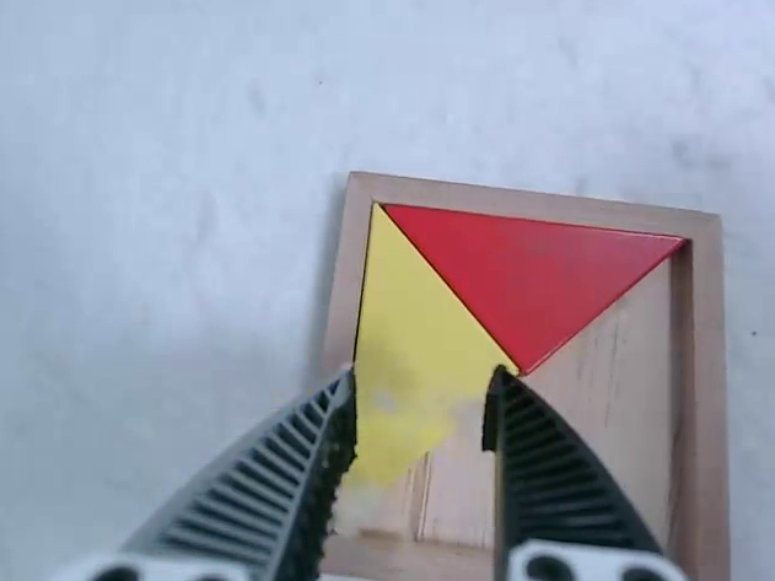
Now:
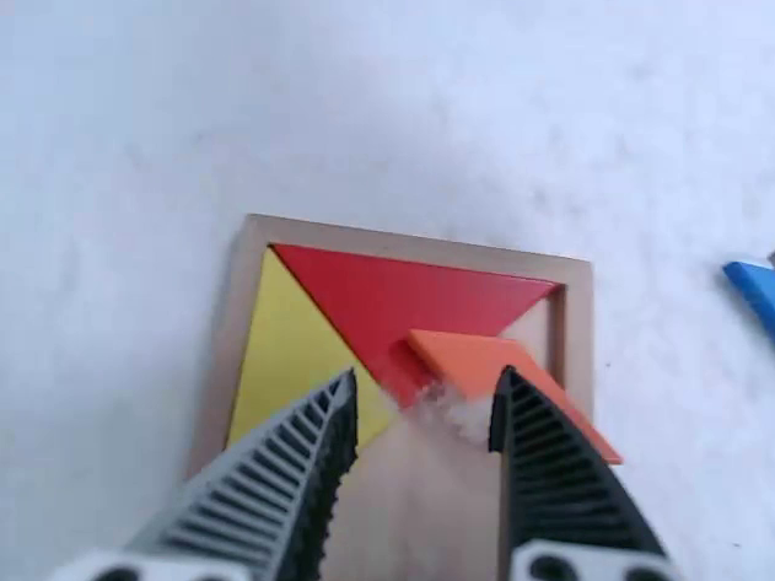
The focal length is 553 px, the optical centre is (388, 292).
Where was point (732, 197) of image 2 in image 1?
out of view
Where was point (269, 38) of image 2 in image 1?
out of view
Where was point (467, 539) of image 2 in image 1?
hidden
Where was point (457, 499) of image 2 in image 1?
hidden
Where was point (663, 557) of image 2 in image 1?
on the gripper
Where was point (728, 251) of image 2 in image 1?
out of view
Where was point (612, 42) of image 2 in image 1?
out of view
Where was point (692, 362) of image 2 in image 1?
out of view
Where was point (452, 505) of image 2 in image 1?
hidden
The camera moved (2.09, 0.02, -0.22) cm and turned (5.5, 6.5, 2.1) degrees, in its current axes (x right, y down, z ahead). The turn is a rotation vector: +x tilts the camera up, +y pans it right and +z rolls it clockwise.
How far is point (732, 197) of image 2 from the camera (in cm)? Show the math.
Match in image 1: out of view, so can't triangulate
Depth by eye ≈ 22.1 cm
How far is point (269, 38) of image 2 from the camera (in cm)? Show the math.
Match in image 1: out of view, so can't triangulate
Depth by eye ≈ 22.0 cm
